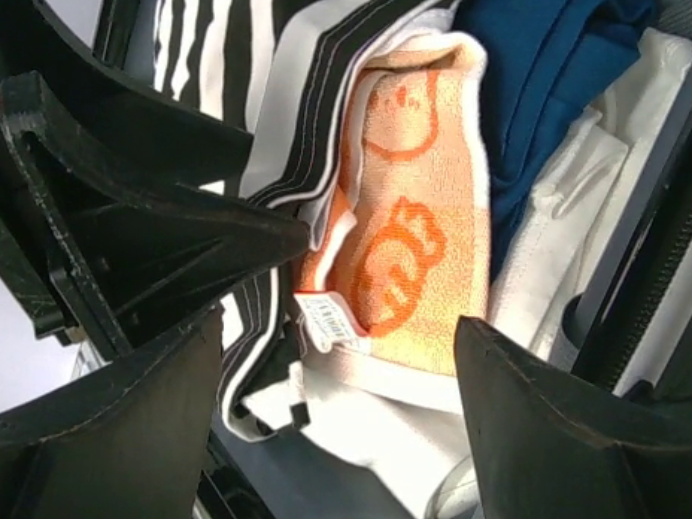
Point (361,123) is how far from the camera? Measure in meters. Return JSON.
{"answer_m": 0.232}

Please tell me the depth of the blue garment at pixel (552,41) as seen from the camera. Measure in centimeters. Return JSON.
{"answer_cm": 18.6}

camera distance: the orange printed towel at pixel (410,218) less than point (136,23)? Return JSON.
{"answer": true}

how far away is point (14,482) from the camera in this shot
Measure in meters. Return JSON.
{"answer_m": 0.062}

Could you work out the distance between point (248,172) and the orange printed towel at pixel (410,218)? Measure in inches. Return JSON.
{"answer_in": 3.0}

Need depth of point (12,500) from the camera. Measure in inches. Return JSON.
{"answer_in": 2.5}

